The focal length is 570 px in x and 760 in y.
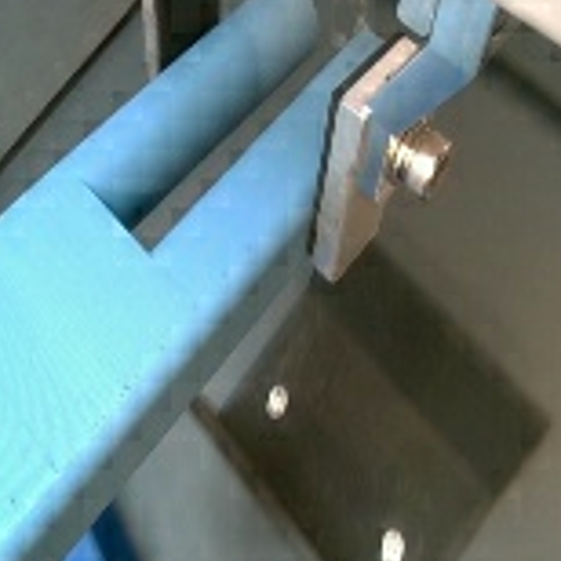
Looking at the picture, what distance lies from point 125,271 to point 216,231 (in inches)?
0.84

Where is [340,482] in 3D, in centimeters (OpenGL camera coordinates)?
(2.9, -7.4, -28.6)

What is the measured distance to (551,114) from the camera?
0.33m

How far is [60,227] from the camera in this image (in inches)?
4.81

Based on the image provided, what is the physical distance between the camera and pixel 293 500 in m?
0.29

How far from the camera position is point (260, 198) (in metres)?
0.13

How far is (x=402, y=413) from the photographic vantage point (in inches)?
11.45

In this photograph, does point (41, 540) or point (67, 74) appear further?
point (67, 74)

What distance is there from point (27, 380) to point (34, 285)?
1.7 cm

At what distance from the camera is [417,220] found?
32.6cm

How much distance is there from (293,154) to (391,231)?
195 mm

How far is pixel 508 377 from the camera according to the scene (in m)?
0.30

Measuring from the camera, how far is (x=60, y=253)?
119 millimetres

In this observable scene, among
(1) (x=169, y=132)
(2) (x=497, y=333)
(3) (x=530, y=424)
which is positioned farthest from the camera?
(2) (x=497, y=333)

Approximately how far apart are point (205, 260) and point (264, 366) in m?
0.19

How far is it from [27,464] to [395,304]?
0.22 metres

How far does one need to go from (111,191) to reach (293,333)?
0.19 m

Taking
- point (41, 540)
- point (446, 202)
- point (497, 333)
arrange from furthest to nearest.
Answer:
1. point (446, 202)
2. point (497, 333)
3. point (41, 540)

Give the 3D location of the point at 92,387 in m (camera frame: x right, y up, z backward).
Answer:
(-0.036, -0.016, -0.107)

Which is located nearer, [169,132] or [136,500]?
[169,132]

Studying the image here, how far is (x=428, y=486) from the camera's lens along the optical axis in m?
0.28

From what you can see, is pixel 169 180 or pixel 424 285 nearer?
pixel 169 180

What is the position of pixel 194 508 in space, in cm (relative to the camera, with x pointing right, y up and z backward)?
(-4.5, -9.0, -29.9)
